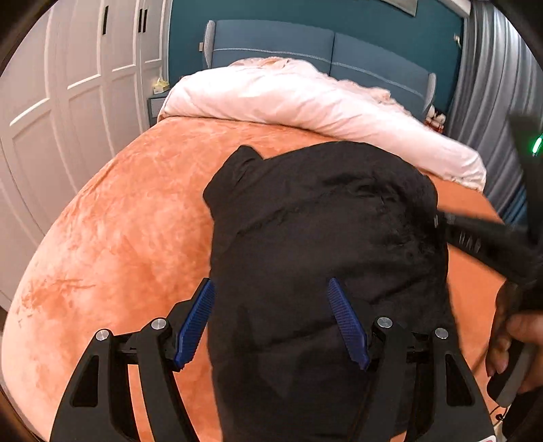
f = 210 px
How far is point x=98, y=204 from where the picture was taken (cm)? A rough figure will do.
39 cm.

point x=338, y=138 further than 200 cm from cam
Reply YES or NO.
NO.

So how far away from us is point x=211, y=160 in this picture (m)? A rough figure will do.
0.55 m.

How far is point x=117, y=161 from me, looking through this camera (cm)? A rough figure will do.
52 cm.

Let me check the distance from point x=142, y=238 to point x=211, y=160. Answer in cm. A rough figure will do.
30 cm.

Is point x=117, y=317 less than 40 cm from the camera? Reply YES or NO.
YES.

